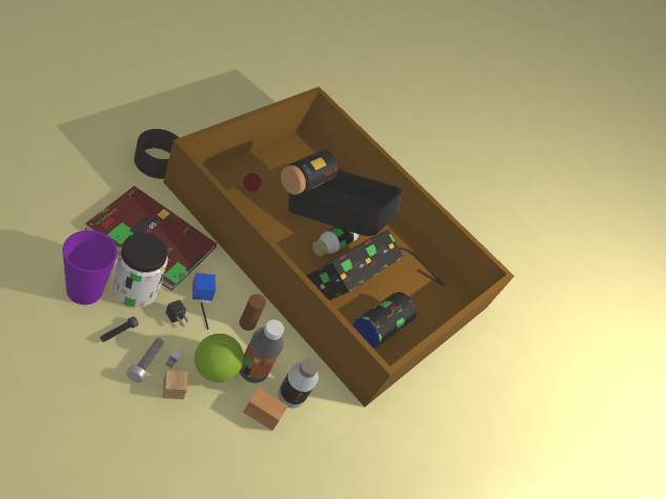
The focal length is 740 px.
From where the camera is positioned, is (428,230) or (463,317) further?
(428,230)

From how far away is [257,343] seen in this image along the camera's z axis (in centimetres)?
120.8

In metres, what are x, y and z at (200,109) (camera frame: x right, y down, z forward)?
(-0.296, -0.312, 1.656)

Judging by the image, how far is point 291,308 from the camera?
1357 millimetres

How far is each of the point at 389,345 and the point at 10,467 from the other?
684mm

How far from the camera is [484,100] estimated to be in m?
2.06

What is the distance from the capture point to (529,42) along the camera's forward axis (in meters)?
2.36

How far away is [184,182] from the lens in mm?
1436

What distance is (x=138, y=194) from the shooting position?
4.688 ft

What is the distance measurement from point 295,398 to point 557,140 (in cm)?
120.3

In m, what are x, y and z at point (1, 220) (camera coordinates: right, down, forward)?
(-0.583, -0.050, 1.312)

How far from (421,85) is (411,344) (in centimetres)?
84.9

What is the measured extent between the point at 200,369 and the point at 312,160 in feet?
1.58

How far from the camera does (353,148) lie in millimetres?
1639

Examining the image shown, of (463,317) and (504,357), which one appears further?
(504,357)

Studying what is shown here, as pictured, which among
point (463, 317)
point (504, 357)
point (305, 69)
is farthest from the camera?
point (305, 69)

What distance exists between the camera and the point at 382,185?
155.5 cm

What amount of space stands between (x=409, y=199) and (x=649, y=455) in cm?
71.2

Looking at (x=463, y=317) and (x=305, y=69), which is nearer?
(x=463, y=317)

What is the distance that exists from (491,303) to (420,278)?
16.8cm

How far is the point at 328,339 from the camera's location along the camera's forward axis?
1.32m

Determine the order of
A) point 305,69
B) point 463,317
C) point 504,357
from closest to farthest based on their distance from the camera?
point 463,317 < point 504,357 < point 305,69

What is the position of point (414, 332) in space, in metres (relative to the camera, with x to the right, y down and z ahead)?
(0.162, 0.164, 1.465)
